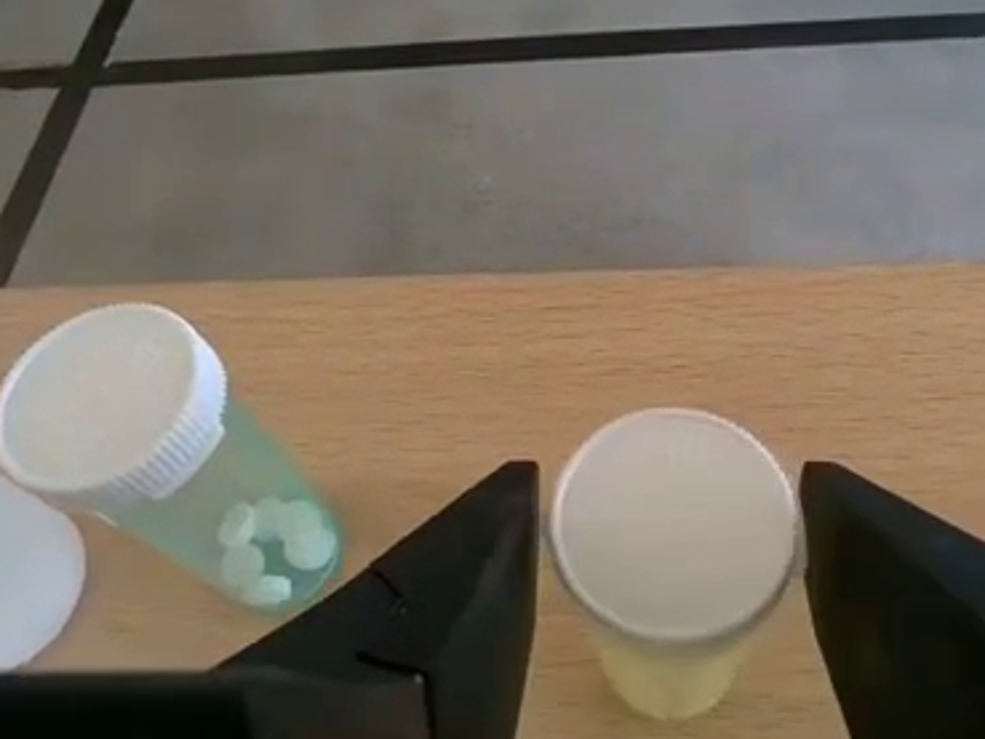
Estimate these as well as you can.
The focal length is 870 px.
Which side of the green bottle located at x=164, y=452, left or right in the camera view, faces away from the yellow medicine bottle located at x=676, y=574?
left
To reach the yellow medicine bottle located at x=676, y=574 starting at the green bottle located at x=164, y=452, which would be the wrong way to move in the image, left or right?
left
